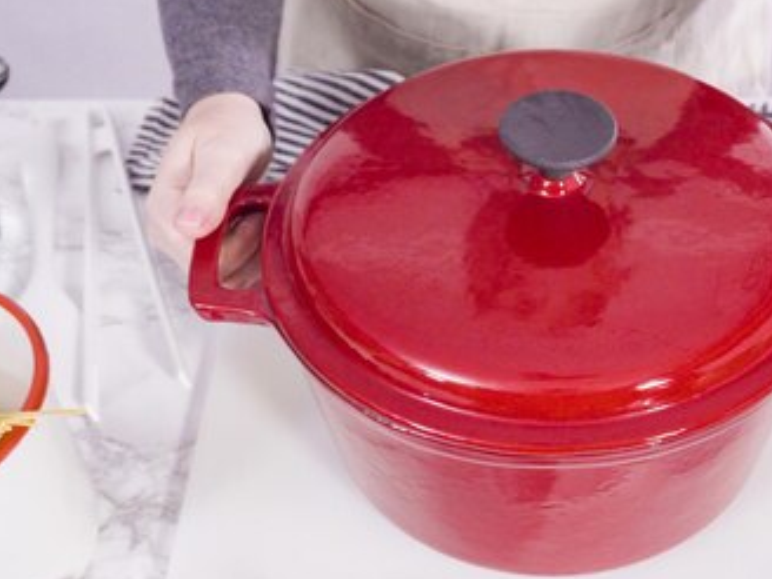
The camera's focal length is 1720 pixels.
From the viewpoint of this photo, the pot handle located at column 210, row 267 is 79.7cm away.
